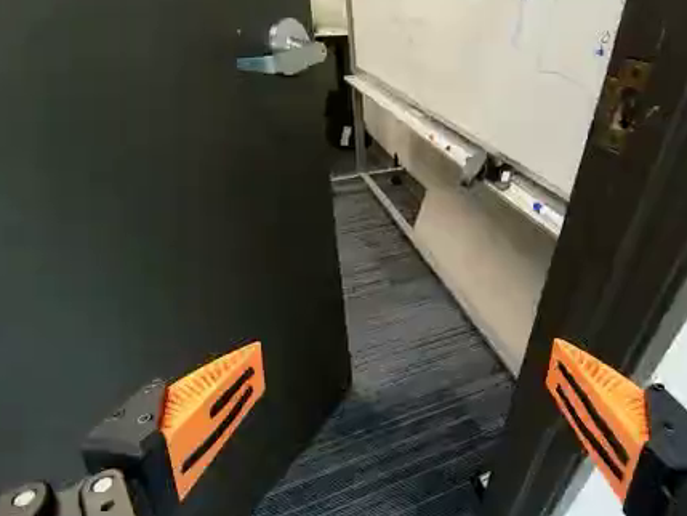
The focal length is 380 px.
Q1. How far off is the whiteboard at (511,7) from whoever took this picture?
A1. ~0.822 m

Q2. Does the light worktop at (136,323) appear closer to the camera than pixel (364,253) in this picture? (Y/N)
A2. not in the image

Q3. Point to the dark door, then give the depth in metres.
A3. (80,167), 0.502 m

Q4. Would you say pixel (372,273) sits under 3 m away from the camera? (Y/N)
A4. Y

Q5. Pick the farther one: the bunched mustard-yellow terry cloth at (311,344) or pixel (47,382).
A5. not in the image

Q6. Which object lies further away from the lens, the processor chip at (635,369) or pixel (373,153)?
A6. not in frame

